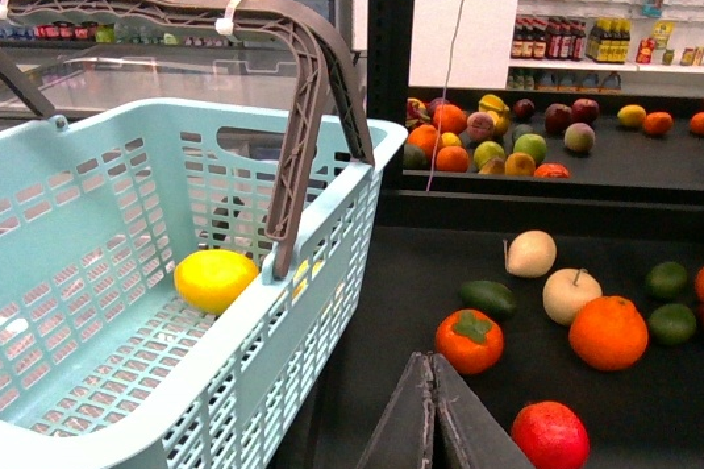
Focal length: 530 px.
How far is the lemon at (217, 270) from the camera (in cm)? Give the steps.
Physical span: about 6.5 cm
Edges: (187, 301), (236, 252)
Apparent span = sqrt((236 - 187)^2 + (301 - 252)^2) = 69 px
Depth = focal length * physical span / apparent span = 530 * 6.5 / 69 = 49.9 cm
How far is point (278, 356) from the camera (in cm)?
31.6
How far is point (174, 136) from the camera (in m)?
0.517
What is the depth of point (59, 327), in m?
0.435
